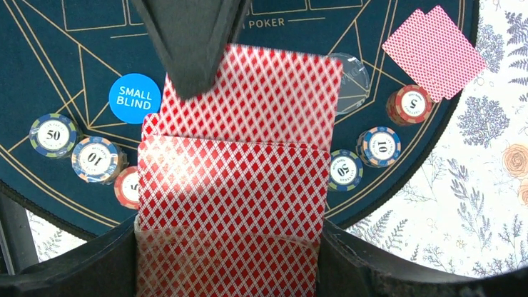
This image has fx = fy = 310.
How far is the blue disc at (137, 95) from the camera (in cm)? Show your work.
True size ≈ 4.9 cm
Endpoints: (113, 112), (155, 83)
Size in pixels = √((155 − 113)² + (112 − 83)²) = 51 px
Distance from the camera = focal length × true size / size in pixels = 310 × 4.9 / 51 = 29.8 cm
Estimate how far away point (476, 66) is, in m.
0.34
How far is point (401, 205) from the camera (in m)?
0.33
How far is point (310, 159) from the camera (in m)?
0.10
